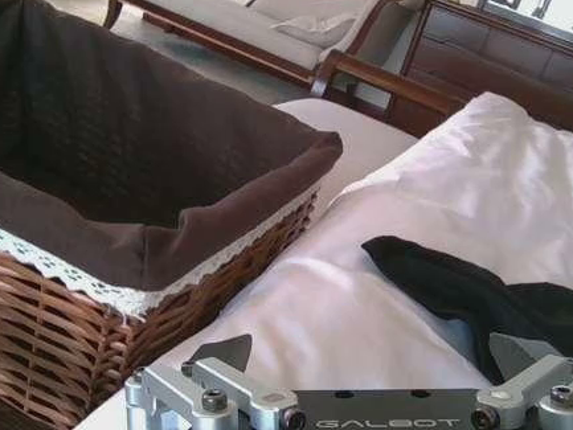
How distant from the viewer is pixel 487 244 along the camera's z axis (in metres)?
0.468

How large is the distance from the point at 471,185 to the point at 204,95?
1.025 ft

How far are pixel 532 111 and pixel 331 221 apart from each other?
8.887 feet

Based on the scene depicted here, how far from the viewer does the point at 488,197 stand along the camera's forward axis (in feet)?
1.898

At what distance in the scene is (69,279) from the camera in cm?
27.8

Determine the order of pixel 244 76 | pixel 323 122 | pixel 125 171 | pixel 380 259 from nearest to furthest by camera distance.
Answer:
pixel 380 259 → pixel 125 171 → pixel 323 122 → pixel 244 76

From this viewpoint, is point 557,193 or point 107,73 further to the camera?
point 557,193

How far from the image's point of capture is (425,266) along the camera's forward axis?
0.332 meters

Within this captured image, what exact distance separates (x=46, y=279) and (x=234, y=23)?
293.8 cm

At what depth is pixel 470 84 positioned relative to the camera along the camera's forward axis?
9.181 feet

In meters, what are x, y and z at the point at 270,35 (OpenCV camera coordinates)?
(-0.083, -1.000, 2.943)

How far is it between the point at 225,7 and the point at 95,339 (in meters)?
3.142

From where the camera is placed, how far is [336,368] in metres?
0.245

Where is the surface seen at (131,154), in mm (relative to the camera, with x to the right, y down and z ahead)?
(-173, -69, 613)

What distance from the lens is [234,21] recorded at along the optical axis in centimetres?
300.6

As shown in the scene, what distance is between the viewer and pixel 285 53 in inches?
114.34

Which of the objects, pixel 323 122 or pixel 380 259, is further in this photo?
pixel 323 122

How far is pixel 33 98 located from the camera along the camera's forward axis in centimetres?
62.6

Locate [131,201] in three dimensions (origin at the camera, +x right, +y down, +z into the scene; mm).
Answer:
(-180, -15, 634)

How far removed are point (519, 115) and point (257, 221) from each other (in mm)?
1184

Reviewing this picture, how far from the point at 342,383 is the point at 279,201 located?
168 mm

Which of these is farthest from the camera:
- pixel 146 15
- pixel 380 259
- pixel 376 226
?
pixel 146 15

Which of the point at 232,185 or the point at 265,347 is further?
the point at 232,185
